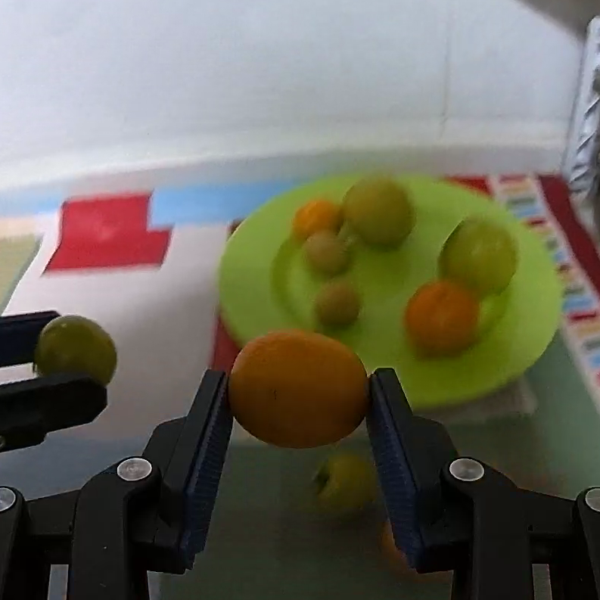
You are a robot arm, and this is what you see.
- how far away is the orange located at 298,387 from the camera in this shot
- 11 centimetres
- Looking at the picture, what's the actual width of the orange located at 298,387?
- 3 centimetres
